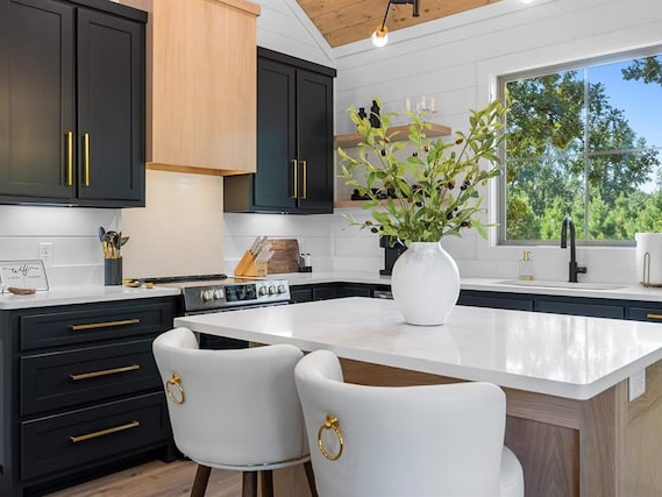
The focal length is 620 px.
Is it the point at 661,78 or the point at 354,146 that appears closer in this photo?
the point at 661,78

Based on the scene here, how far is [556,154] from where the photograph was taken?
4004 mm

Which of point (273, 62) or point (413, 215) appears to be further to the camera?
point (273, 62)

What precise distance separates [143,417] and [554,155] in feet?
9.68

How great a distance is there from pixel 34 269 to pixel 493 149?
249 cm

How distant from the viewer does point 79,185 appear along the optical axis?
10.6 ft

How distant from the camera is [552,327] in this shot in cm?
189

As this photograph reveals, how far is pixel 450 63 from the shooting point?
4.44 meters

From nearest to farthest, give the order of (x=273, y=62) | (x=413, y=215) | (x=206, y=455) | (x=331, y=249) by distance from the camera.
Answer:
(x=206, y=455)
(x=413, y=215)
(x=273, y=62)
(x=331, y=249)

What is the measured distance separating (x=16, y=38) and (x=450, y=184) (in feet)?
7.68

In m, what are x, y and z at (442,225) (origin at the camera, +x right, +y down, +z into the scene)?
(0.36, -0.07, 1.97)

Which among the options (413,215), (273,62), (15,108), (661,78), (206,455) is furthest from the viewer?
(273,62)

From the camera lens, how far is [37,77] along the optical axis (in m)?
3.08

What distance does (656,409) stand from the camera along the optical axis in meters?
1.70

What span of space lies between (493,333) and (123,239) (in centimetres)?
246

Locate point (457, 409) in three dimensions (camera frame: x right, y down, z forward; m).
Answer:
(0.23, 0.29, 1.12)

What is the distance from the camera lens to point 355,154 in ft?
16.7

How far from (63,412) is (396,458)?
223 cm

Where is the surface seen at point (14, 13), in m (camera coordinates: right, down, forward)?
(-1.52, -1.13, 3.00)

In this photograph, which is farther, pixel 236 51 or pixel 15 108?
pixel 236 51

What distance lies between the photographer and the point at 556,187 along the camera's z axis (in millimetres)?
4020

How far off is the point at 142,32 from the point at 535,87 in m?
2.52

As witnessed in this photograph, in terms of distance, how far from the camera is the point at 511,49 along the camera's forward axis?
13.5 feet
